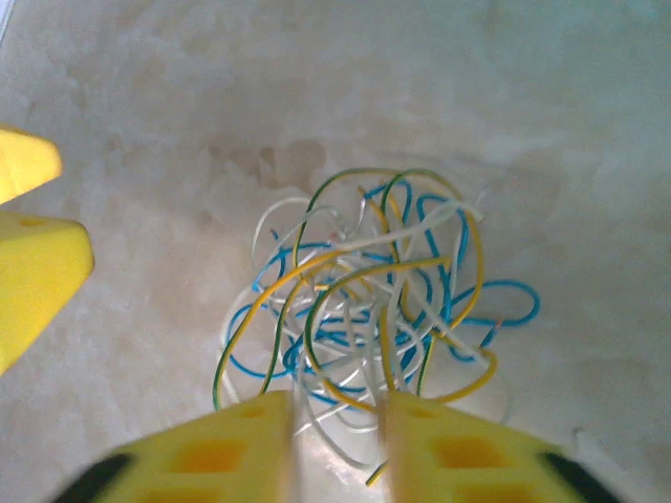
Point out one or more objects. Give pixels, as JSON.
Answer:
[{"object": "cables", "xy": [368, 293]}]

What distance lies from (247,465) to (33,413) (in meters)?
0.279

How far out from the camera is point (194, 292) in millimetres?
213

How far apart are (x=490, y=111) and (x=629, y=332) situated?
0.090 m

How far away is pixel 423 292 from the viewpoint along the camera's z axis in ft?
0.502

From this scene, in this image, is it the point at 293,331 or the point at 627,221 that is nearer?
the point at 627,221

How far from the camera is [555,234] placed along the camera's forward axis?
14.0 cm

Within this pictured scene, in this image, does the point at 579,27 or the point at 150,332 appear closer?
the point at 579,27

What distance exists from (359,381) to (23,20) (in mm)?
431

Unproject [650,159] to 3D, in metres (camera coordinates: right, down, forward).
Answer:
(0.101, -0.031, 0.130)

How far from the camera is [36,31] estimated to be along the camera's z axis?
345 mm

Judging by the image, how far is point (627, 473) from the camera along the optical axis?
0.395 ft

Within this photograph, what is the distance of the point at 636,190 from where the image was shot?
0.429 ft

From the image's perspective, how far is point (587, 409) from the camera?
0.127 meters

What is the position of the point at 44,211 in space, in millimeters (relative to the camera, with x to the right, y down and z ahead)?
(-211, -32, 295)

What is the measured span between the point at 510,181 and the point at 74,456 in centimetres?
27.2

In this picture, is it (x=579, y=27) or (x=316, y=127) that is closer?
(x=579, y=27)

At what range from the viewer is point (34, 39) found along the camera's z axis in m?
0.345
